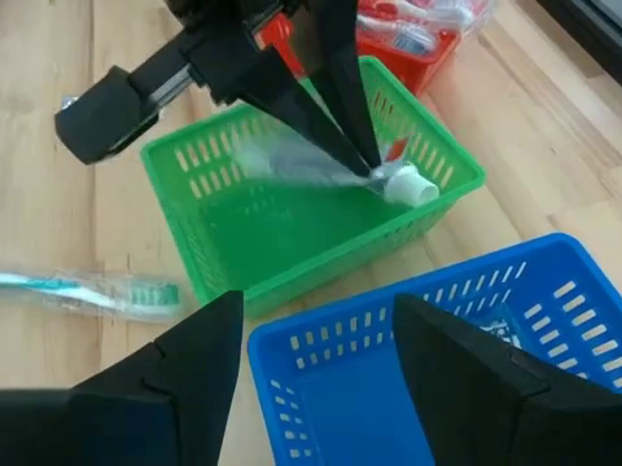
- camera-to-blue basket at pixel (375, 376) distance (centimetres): 21.6
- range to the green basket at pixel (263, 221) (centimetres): 26.7
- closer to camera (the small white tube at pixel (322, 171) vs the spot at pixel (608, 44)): small white tube at pixel (322, 171)
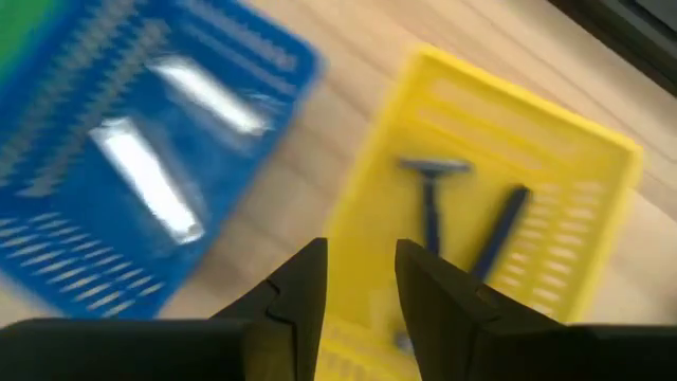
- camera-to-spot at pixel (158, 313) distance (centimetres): 14.3
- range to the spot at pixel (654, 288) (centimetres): 20.1
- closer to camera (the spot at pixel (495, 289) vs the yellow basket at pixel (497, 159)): spot at pixel (495, 289)
